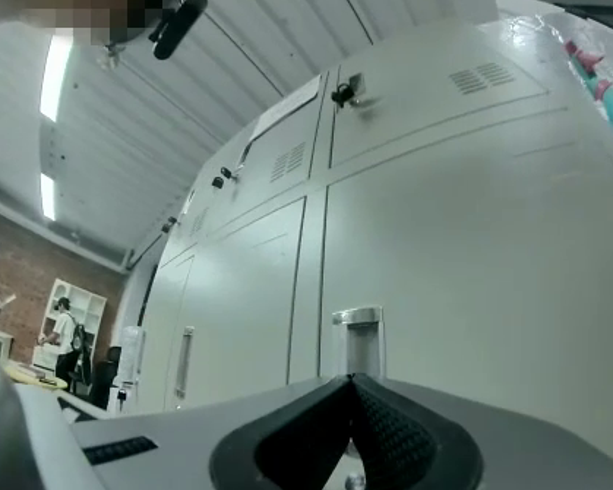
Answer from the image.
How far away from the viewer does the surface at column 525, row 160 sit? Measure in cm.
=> 11.3
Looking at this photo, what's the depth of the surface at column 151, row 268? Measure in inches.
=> 142.1
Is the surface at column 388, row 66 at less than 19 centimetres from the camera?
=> no
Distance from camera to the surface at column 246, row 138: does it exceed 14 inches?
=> yes
